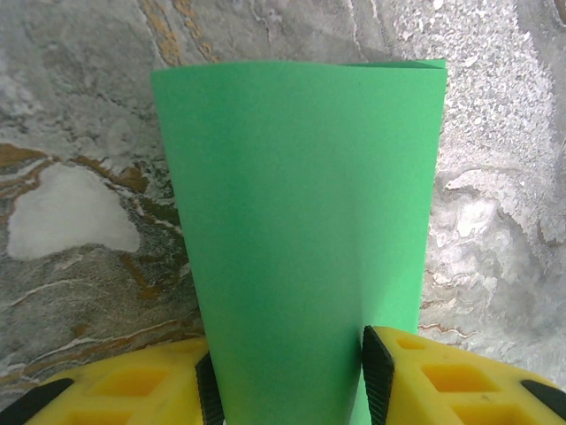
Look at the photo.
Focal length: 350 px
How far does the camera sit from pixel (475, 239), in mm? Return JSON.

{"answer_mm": 139}

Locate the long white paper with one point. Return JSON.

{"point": null}

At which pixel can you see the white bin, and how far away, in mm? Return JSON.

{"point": null, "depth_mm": null}

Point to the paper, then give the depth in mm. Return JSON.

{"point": [301, 196], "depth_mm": 69}

